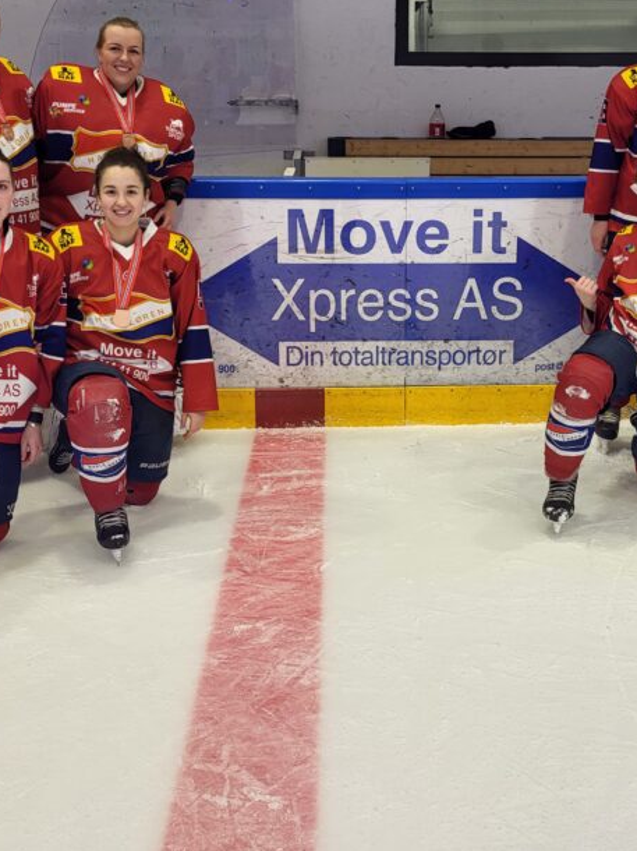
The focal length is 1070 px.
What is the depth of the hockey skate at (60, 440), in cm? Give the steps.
Endpoints: (58, 412), (57, 475)
True size ~ 24.9 cm
Apparent size = sqrt((58 - 57)**2 + (475 - 412)**2) = 63 px
Depth = focal length * true size / apparent size = 1070 * 24.9 / 63 = 422.9 cm
